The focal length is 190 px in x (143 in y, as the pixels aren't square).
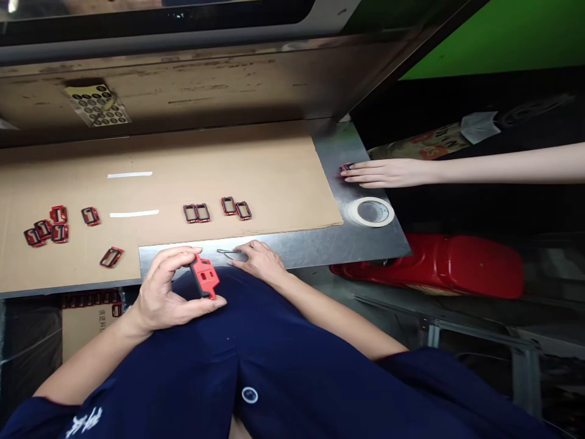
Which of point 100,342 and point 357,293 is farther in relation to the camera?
point 357,293

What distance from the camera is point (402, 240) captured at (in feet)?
2.280

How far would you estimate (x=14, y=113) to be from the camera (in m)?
0.201

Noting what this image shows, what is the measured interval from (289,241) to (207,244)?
218 millimetres

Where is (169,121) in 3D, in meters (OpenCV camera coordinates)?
(-0.307, -0.358, 0.432)

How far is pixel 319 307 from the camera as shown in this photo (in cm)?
39.6

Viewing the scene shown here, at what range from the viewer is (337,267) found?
4.863ft

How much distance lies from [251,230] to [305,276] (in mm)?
1043

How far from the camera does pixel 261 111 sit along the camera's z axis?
0.545 m

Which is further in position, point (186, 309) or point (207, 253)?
point (207, 253)

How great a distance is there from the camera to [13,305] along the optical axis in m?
0.305

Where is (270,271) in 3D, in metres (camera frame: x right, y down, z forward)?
(-0.044, 0.144, 0.426)

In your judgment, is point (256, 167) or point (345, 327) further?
point (256, 167)

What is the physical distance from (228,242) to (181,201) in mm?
193

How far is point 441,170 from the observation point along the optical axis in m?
0.582

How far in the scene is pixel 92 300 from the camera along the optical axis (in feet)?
1.757

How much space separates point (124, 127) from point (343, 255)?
751 mm

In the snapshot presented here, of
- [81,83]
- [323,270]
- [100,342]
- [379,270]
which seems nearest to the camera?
[100,342]

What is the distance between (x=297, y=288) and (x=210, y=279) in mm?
253

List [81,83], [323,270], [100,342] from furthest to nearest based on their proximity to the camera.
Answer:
[323,270]
[81,83]
[100,342]

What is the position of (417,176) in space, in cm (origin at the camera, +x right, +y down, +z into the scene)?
(24.2, -12.6, 58.1)

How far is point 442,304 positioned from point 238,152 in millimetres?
2101

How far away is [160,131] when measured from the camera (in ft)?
1.486
